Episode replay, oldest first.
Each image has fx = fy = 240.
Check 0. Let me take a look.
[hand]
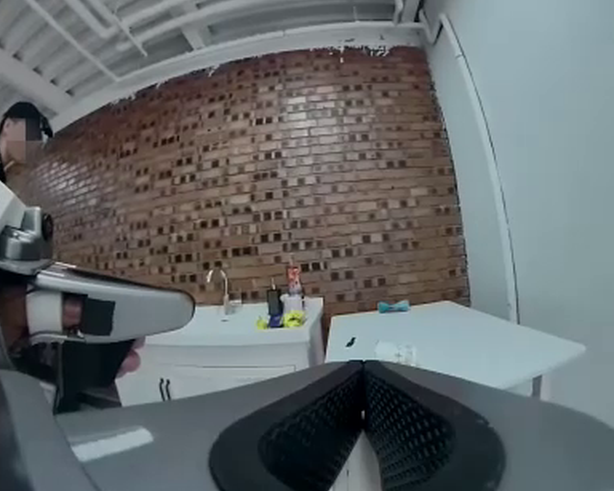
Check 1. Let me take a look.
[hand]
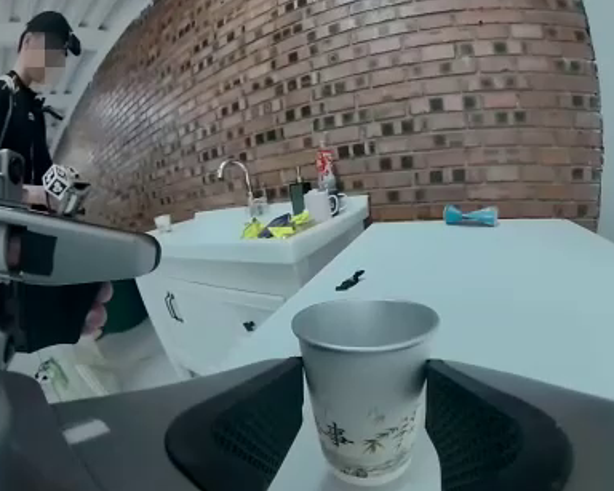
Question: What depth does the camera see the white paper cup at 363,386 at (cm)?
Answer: 8

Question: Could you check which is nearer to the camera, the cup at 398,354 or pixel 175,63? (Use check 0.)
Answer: cup at 398,354

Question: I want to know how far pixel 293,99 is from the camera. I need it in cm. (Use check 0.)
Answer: 139

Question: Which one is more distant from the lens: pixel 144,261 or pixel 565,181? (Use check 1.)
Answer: pixel 565,181

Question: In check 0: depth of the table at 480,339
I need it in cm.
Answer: 52

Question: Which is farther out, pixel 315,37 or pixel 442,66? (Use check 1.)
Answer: pixel 315,37

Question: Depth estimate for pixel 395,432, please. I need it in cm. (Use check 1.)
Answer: 8

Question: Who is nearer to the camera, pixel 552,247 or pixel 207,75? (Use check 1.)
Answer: pixel 552,247

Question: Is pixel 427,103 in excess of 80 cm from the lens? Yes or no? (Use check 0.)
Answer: Yes

